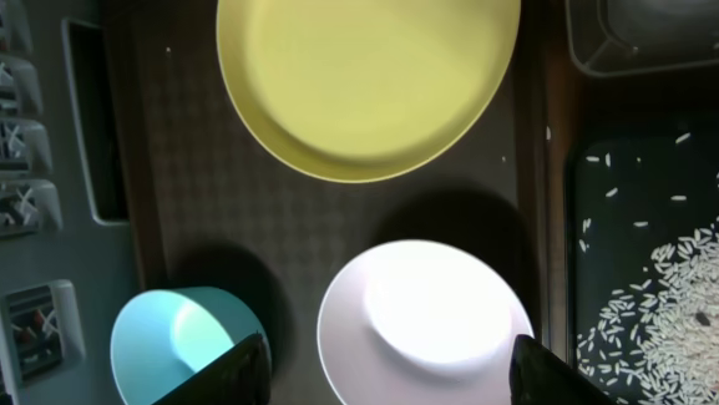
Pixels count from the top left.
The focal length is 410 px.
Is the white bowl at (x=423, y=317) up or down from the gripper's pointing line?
Down.
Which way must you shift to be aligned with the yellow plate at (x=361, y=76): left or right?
Left.
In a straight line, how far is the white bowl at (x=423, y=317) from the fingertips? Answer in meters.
0.169 meters.
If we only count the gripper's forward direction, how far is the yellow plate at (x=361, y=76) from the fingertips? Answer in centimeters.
19.4 centimeters.
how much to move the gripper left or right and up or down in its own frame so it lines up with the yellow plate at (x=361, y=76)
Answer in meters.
Left 0.016 meters, up 0.049 meters.
